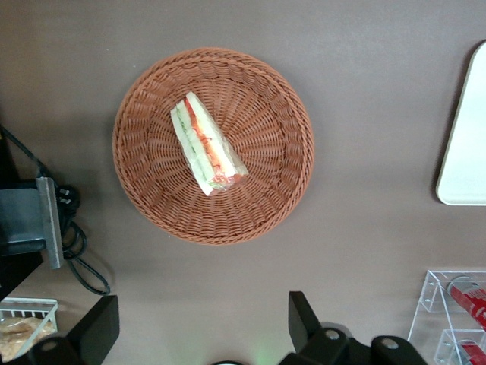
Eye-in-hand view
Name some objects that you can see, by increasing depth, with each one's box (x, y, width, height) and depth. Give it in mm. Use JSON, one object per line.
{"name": "wrapped sandwich", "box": [171, 92, 77, 103], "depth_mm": 373}
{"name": "brown wicker basket", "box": [113, 48, 201, 197], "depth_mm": 449}
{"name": "white tray", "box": [437, 43, 49, 162], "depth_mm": 504}
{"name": "red beverage can", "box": [447, 276, 39, 54], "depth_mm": 568}
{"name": "white plastic basket", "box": [0, 297, 58, 60], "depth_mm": 574}
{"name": "clear acrylic rack", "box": [408, 271, 78, 94], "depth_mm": 619}

